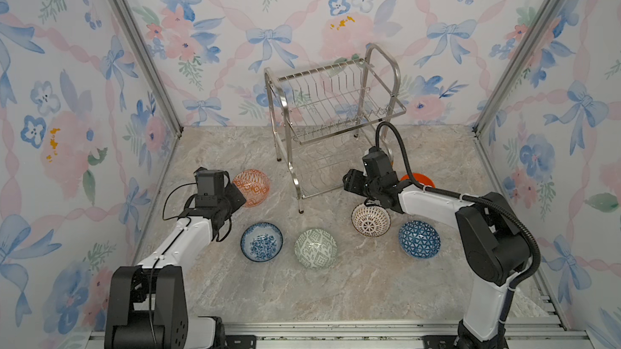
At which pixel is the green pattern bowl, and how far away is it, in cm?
(320, 253), 90.3 cm
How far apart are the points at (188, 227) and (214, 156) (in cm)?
58.8
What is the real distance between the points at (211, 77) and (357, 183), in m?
0.62
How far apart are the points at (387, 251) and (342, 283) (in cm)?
16.7
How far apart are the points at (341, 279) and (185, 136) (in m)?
0.79
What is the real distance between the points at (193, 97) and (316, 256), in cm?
71.6
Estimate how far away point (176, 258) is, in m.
0.49
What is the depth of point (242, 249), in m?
0.87
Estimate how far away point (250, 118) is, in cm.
123.0
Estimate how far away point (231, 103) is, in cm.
117.4
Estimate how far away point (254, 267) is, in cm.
89.1
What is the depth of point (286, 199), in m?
1.02
